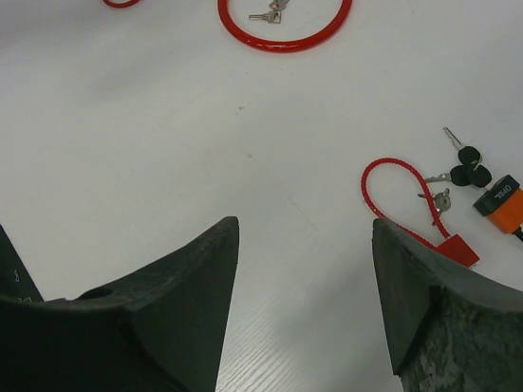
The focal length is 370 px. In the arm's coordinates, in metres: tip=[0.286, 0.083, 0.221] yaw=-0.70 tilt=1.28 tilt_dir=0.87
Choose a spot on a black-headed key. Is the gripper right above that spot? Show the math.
Black-headed key: at (458, 177)
Where the gripper would land: (307, 291)
Error right in the image ≈ 0.157 m
Error up in the image ≈ 0.112 m
Image right, in the arm's axes = (cos(yaw), sin(yaw)) = (cos(-0.70), sin(-0.70)) = (0.765, -0.644)
Image up, in the arm's axes = (-sin(yaw), cos(yaw)) = (0.644, 0.765)
Move = error right × image right + error up × image up = 0.157 × (0.765, -0.644) + 0.112 × (0.644, 0.765) = (0.192, -0.015) m
New position = tip + move = (0.286, 0.083) + (0.192, -0.015) = (0.478, 0.068) m
Distance to move = √(0.192² + (-0.015)²) = 0.193 m
Lined up (within 0.02 m)? 0.193 ≥ 0.02, so no
